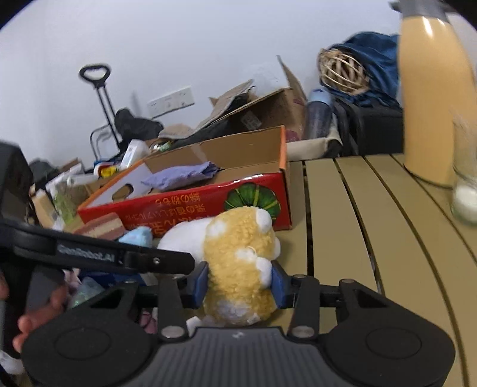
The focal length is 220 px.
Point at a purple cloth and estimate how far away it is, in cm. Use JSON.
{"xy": [173, 178], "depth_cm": 38.8}
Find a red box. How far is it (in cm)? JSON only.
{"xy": [252, 176], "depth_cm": 20.5}
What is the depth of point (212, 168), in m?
0.412
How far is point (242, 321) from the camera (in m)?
0.122
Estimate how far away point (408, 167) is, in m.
0.265
